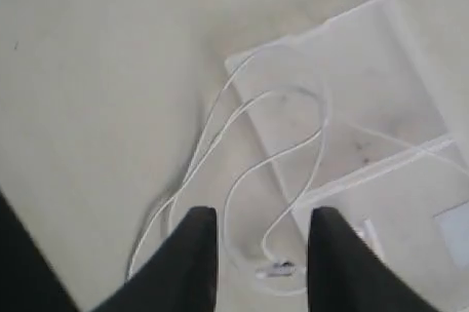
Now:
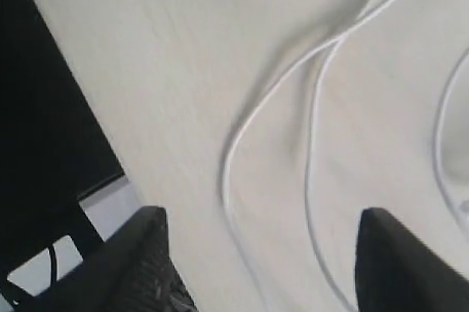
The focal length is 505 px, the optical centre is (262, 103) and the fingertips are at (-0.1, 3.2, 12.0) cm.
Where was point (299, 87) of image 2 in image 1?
[160, 226]
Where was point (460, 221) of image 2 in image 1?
[254, 280]
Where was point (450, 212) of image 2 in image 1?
[248, 277]
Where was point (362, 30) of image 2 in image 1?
[186, 189]
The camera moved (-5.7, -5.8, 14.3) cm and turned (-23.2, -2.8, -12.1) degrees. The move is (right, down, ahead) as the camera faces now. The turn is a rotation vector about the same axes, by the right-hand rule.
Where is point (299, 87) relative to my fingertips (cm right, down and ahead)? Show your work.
In image 1: (160, 226)
Lens distortion: small
Without the rotation = (160, 226) rotated by (23.2, 2.8, 12.1) degrees = (185, -2)
Disparity in x = 185 - 299 = -114 px
Pixels from centre = 185 - 262 = -77 px
Depth = (focal length × move right - pixels from centre × move ahead) / disparity = (505 × (-5.7) - (-77) × 14.3) / (-114) = (-2878.5 - (-1101.1)) / (-114) = -1777.4 / (-114) = 15.6 cm
Right of the camera = (x - centre x) × depth / focal length = (299 - 262) × 15.6 / 505 = 1.1 cm
Down from the camera = (y - centre y) × depth / focal length = (87 - 103) × 15.6 / 505 = -0.5 cm
Offset = (right, down, depth) - fingertips = (1.1, -0.5, 15.6) - (-0.1, 3.2, 12.0) = (1.2, -3.7, 3.6) cm
Is that point where the fingertips would close? no
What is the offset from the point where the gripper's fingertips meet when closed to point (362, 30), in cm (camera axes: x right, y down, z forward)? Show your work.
In image 1: (186, 189)
Lens distortion: small
Without the rotation = (186, 189) rotated by (23.2, 2.8, 12.1) degrees = (215, -33)
Disparity in x = 215 - 362 = -147 px
Pixels from centre = 215 - 262 = -47 px
Depth = (focal length × move right - pixels from centre × move ahead) / disparity = (505 × (-5.7) - (-47) × 14.3) / (-147) = (-2878.5 - (-672.1)) / (-147) = -2206.4 / (-147) = 15.0 cm
Right of the camera = (x - centre x) × depth / focal length = (362 - 262) × 15.0 / 505 = 3.0 cm
Down from the camera = (y - centre y) × depth / focal length = (30 - 103) × 15.0 / 505 = -2.2 cm
Offset = (right, down, depth) - fingertips = (3.0, -2.2, 15.0) - (-0.1, 3.2, 12.0) = (3.1, -5.4, 3.0) cm
Is that point where the fingertips would close? no
